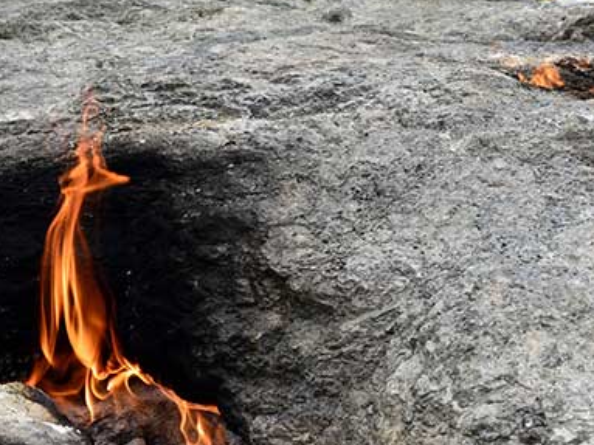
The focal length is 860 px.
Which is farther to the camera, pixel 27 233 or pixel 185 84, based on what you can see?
pixel 185 84

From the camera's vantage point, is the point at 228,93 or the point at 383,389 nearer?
the point at 383,389

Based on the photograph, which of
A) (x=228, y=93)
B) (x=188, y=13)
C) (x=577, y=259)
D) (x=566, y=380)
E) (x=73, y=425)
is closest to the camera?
(x=566, y=380)

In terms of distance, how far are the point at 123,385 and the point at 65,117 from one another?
66.6 inches

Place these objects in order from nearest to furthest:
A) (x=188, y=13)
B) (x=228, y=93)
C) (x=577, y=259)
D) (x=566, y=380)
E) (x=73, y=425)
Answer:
(x=566, y=380)
(x=577, y=259)
(x=73, y=425)
(x=228, y=93)
(x=188, y=13)

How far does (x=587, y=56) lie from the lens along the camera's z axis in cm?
615

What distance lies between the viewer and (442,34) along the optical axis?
7.45 metres

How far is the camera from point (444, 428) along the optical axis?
112 inches

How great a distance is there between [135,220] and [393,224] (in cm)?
134

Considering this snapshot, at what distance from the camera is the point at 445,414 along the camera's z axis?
113 inches

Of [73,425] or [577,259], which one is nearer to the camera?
[577,259]

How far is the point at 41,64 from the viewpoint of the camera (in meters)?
6.29

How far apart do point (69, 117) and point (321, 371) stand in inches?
96.7

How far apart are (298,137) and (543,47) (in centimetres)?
292

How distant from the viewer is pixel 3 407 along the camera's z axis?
3.28 metres

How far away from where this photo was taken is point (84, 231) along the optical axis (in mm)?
4430

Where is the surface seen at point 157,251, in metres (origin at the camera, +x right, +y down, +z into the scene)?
(-0.66, 0.14, 4.29)

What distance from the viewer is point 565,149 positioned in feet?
13.5

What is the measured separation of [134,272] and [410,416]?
1.82 meters

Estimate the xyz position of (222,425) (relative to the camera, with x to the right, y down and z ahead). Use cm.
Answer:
(-33, 92, 398)

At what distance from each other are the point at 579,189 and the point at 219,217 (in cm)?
170

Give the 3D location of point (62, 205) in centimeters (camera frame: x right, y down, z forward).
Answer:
(-113, -8, 445)

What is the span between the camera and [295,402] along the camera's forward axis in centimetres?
353
